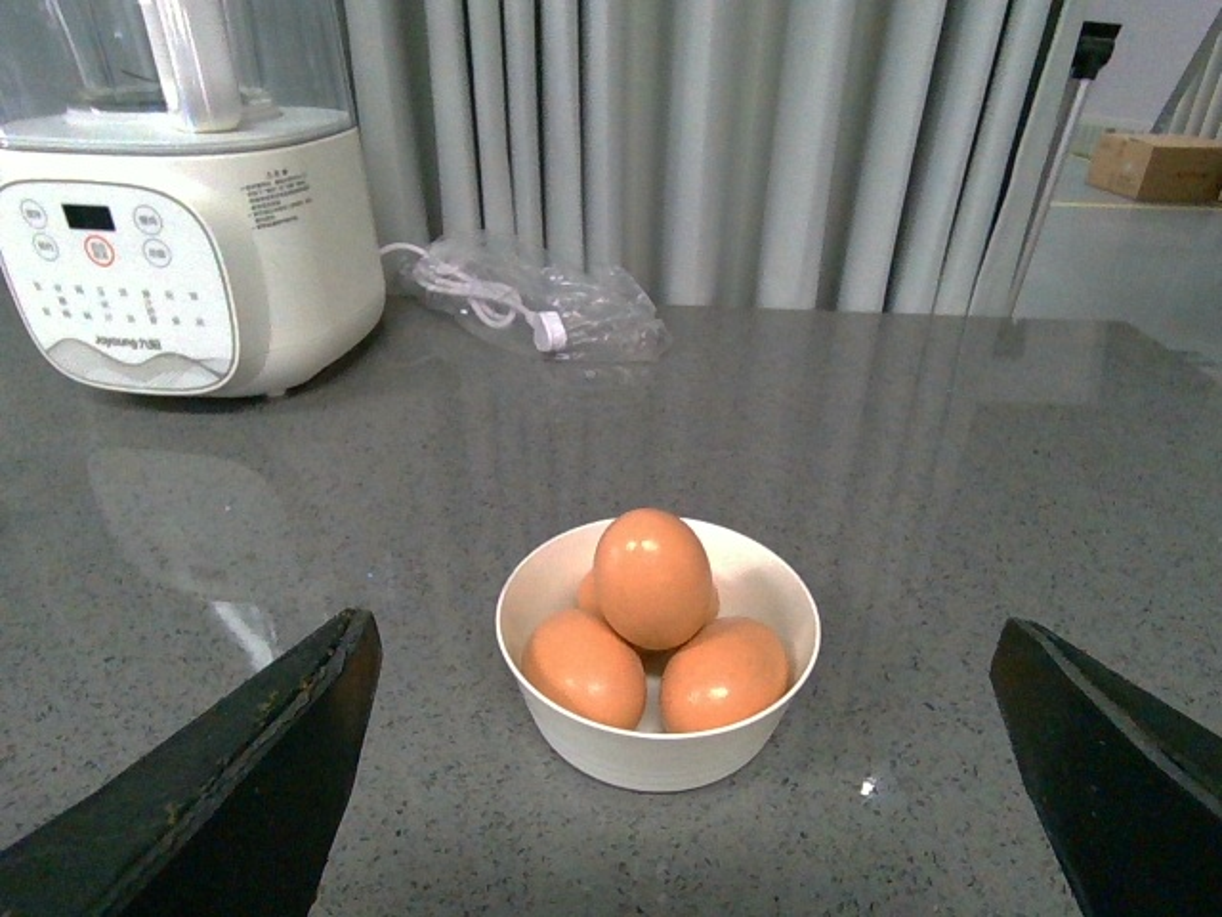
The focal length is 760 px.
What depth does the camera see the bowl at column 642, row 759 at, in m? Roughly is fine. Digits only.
0.25
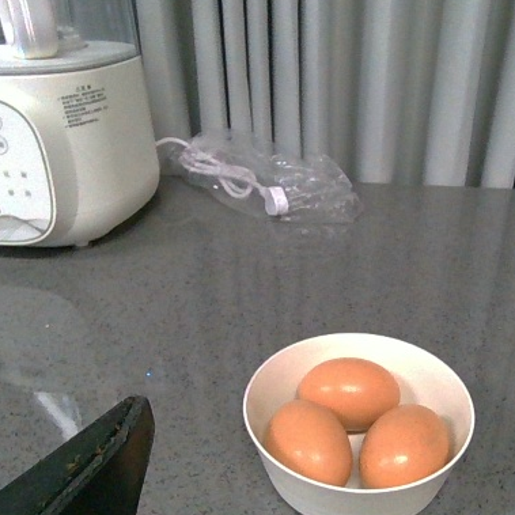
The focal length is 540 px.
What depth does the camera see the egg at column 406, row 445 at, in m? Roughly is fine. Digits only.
0.26
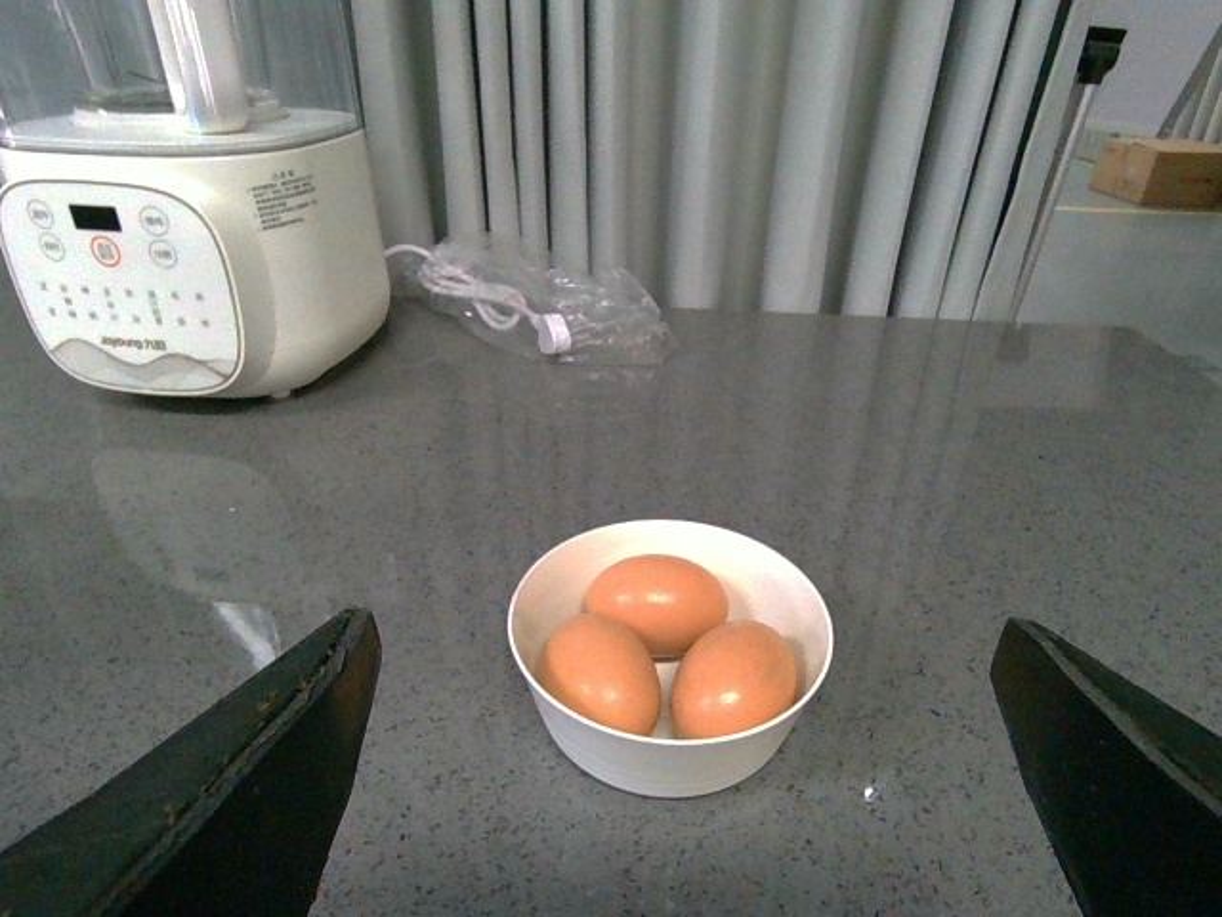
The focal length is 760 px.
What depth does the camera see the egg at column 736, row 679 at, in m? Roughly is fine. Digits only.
0.25
